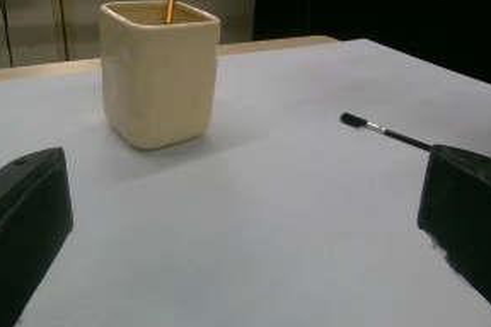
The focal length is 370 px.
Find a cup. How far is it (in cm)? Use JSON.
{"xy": [159, 55], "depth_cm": 27.5}
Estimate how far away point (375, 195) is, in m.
0.300
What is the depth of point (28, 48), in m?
1.410
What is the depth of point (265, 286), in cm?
21.5
